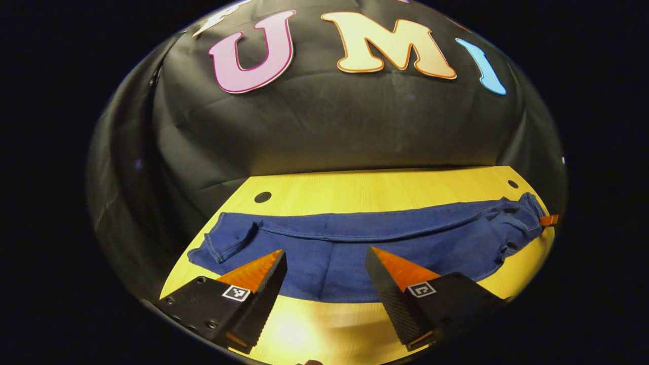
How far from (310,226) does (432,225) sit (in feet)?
0.772

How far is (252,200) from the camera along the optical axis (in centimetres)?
45.7

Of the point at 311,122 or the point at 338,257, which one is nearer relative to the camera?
the point at 338,257

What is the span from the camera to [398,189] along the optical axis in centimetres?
38.4

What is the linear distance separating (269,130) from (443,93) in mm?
509

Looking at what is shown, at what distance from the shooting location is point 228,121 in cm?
41.4

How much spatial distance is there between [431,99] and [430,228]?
14.18 inches

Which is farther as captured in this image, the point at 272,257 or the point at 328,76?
the point at 328,76

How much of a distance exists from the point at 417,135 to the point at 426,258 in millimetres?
349

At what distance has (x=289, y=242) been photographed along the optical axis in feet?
0.906

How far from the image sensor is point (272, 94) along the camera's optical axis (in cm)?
35.2

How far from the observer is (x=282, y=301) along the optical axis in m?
0.170

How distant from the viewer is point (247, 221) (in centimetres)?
33.6

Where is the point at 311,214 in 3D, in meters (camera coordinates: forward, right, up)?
(0.367, -0.030, -0.075)

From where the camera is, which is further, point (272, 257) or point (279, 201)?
point (279, 201)

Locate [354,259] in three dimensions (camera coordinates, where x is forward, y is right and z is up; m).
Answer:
(0.224, 0.046, -0.130)

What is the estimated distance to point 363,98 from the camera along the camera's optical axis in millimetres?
335

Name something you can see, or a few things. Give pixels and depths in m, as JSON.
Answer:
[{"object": "wall", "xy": [324, 127], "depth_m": 0.402}, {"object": "jeans", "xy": [355, 243], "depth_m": 0.253}, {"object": "counter", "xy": [385, 187], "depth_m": 0.402}, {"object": "cuffs", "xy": [227, 241], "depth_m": 0.283}]
